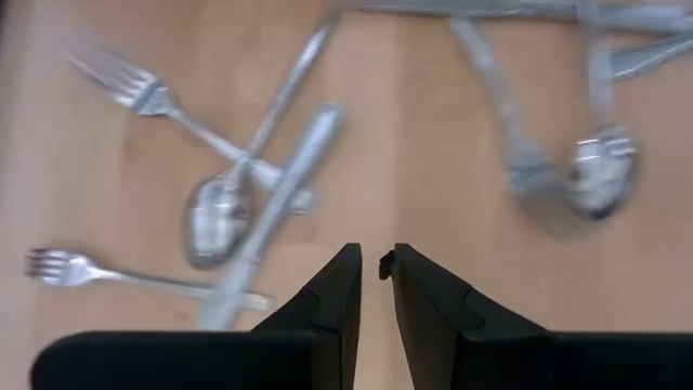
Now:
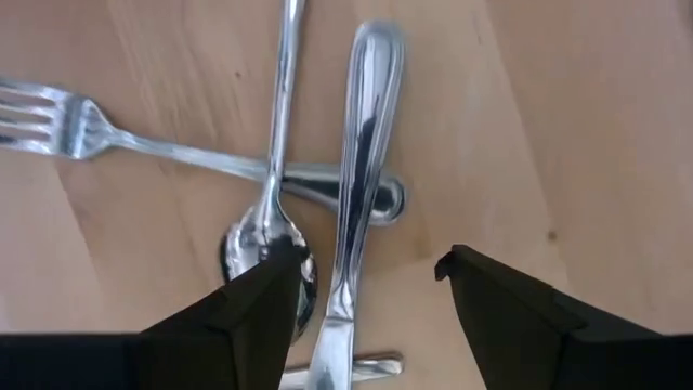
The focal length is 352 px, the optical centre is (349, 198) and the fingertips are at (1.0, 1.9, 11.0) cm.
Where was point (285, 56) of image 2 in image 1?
[279, 101]
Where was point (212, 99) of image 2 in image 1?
[232, 110]
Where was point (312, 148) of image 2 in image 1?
[273, 156]
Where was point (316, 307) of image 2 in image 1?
[235, 252]
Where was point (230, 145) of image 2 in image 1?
[229, 137]
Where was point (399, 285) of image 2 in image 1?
[289, 254]
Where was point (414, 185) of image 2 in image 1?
[321, 198]
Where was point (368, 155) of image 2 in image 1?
[300, 170]
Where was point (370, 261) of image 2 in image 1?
[279, 233]
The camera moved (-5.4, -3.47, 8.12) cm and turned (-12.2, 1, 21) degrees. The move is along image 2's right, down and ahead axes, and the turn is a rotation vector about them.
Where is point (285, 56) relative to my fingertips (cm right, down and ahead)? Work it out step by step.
Match in image 1: (279, 101)
Lens distortion: small
Without the rotation = (279, 101) rotated by (12.2, -1, -21) degrees = (220, 52)
Shift in x = 220 - 285 = -65 px
Pixels from centre = 220 - 349 = -129 px
Depth = (focal length × move right - pixels from centre × move ahead) / shift = (352 × (-5.4) - (-129) × 8.12) / (-65) = (-1900.8 - (-1047.48)) / (-65) = -853.32 / (-65) = 13.1 cm
Right of the camera = (x - centre x) × depth / focal length = (285 - 349) × 13.1 / 352 = -2.4 cm
Down from the camera = (y - centre y) × depth / focal length = (56 - 198) × 13.1 / 352 = -5.3 cm
Offset = (right, down, depth) - fingertips = (-2.4, -5.3, 13.1) - (1.0, 1.9, 11.0) = (-3.4, -7.2, 2.1) cm
Between the fingers? no
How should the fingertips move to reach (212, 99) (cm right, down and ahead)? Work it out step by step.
Match in image 1: (232, 110)
Lens distortion: small
Without the rotation = (232, 110) rotated by (12.2, -1, -21) degrees = (178, 80)
Shift in x = 178 - 212 = -34 px
Pixels from centre = 178 - 349 = -171 px
Depth = (focal length × move right - pixels from centre × move ahead) / shift = (352 × (-5.4) - (-171) × 8.12) / (-34) = (-1900.8 - (-1388.52)) / (-34) = -512.28 / (-34) = 15.1 cm
Right of the camera = (x - centre x) × depth / focal length = (212 - 349) × 15.1 / 352 = -5.9 cm
Down from the camera = (y - centre y) × depth / focal length = (99 - 198) × 15.1 / 352 = -4.2 cm
Offset = (right, down, depth) - fingertips = (-5.9, -4.2, 15.1) - (1.0, 1.9, 11.0) = (-6.9, -6.1, 4.1) cm
Between the fingers? no
